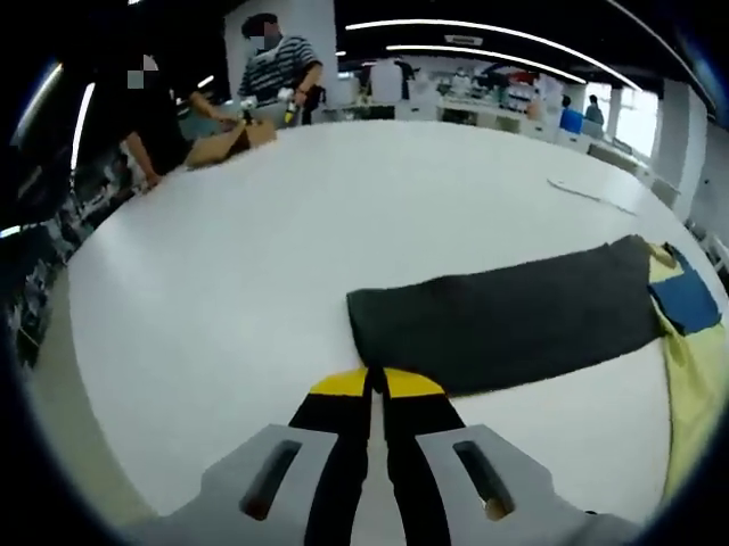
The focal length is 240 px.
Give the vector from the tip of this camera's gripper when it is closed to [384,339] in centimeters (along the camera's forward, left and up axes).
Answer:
(3.0, -0.9, 0.4)

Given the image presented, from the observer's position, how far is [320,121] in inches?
84.67

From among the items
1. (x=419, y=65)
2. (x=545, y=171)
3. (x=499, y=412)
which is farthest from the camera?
(x=419, y=65)

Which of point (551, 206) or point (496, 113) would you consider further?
point (496, 113)

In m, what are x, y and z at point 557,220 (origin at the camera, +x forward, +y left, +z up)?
(0.262, -0.255, 0.068)

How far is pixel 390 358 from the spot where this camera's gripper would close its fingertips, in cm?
2.2

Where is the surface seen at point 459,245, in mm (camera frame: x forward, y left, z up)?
(230, -85, 23)

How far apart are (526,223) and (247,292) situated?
1.055 feet

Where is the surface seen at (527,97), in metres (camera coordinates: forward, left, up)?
(3.631, -3.506, 3.918)

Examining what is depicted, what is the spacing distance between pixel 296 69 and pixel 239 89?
16.76 inches

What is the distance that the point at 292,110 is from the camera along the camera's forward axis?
0.91m

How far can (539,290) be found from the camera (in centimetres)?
17.1

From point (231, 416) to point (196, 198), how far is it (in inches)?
20.65

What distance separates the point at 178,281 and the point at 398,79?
7.796 ft

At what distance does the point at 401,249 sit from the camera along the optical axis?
0.23 metres

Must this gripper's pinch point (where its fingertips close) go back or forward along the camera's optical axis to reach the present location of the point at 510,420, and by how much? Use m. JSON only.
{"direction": "back", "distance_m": 0.019}

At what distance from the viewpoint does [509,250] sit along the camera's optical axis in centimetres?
21.9

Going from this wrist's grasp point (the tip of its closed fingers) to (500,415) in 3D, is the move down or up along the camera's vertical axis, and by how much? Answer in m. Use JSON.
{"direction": "down", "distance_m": 0.037}

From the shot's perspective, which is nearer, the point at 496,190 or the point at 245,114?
the point at 496,190

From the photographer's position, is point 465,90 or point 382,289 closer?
point 382,289

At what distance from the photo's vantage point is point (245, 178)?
471 mm

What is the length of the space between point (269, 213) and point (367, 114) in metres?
2.63

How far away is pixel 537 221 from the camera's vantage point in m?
0.26

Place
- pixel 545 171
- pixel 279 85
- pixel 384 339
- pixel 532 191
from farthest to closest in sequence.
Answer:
pixel 279 85
pixel 545 171
pixel 532 191
pixel 384 339

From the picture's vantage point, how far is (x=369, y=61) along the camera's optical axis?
11.944ft

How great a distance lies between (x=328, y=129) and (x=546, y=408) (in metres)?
1.01

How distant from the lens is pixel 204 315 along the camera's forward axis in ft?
0.60
